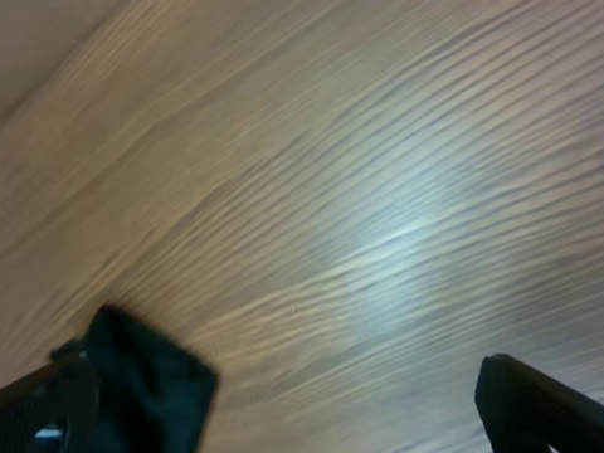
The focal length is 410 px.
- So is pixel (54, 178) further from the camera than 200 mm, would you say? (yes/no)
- Yes.
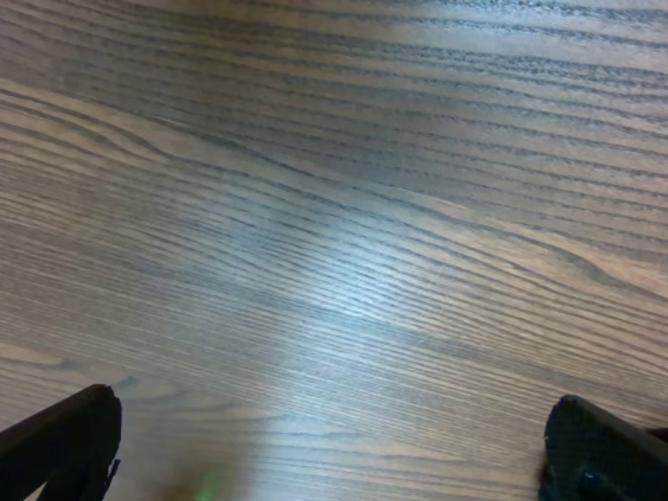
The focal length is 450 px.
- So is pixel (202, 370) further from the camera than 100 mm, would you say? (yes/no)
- Yes.
